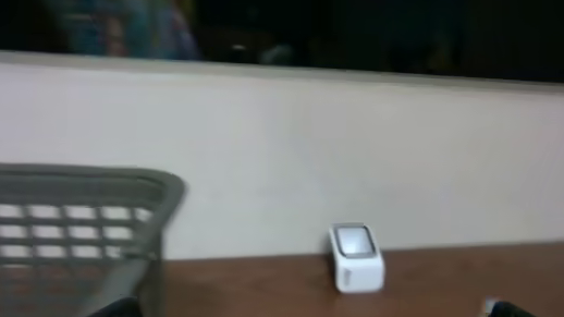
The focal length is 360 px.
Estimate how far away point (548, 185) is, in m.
0.844
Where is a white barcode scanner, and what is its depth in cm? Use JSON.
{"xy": [358, 260], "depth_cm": 63.9}
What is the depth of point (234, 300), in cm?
61.5
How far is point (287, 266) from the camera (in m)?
0.723
